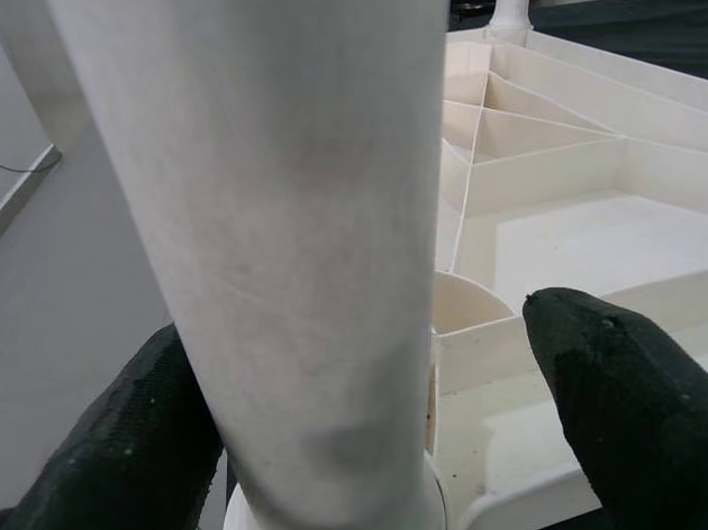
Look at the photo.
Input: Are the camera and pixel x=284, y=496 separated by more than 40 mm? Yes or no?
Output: yes
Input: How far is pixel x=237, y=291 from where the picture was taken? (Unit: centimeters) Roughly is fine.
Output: 6 cm
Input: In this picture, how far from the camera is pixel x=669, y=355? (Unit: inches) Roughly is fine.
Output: 3 in
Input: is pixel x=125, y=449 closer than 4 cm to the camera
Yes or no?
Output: no
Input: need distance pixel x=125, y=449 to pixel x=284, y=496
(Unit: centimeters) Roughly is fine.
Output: 3 cm
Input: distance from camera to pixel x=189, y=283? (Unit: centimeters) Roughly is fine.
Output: 6 cm
